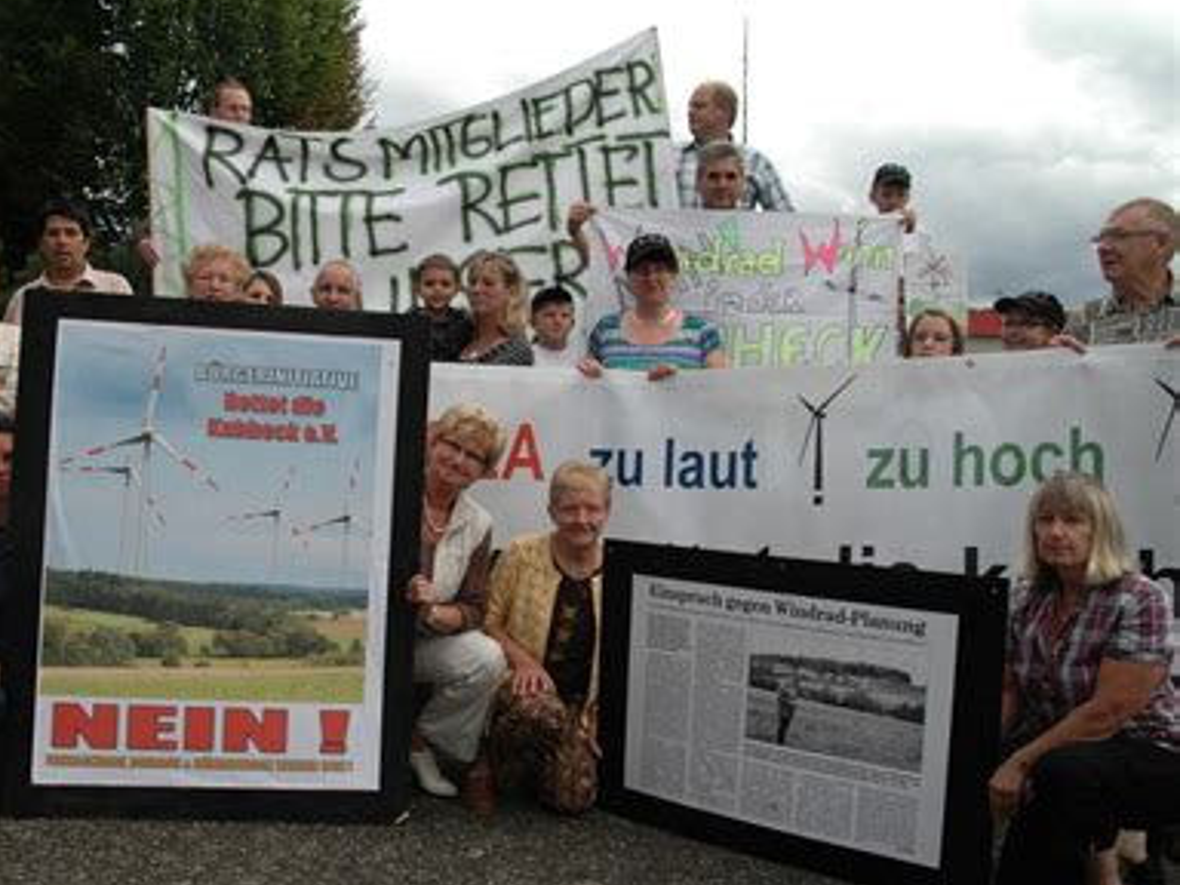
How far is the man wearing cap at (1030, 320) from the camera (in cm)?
506.2
